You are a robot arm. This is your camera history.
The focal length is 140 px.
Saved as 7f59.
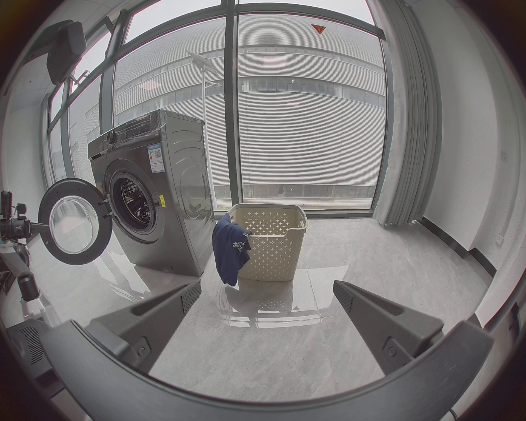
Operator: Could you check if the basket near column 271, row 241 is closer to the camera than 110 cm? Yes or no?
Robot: yes
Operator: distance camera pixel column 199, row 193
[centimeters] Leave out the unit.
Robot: 72.9
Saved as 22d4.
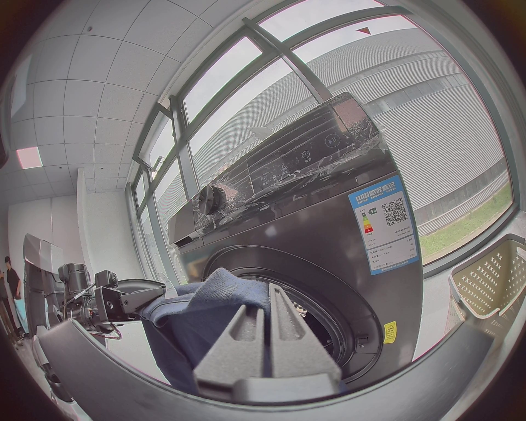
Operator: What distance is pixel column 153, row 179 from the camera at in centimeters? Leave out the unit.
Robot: 219.1
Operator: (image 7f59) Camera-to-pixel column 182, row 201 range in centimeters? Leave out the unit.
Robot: 57.5
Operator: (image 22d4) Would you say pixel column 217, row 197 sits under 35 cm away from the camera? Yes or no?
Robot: yes
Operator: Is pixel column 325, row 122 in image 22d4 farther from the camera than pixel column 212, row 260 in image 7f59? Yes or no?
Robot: no
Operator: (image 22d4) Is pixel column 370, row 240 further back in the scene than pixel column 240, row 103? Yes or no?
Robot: no
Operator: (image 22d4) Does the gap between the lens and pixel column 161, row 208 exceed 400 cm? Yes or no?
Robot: no
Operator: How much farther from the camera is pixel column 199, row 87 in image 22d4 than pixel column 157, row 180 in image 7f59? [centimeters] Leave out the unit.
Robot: 92.7
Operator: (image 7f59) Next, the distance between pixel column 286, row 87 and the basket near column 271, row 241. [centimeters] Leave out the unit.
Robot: 118.5
